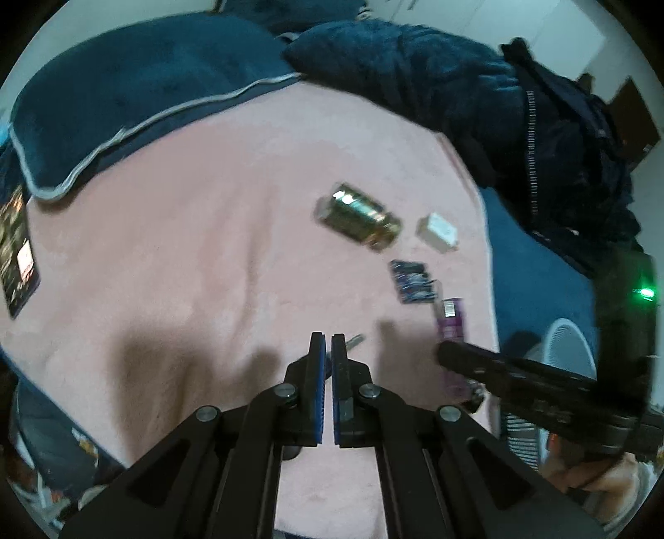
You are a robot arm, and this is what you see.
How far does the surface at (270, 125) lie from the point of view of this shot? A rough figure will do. 33 cm.
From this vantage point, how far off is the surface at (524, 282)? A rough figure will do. 37 cm.
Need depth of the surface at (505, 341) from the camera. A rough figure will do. 29 cm.
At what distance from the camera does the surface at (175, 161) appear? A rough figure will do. 23 cm.
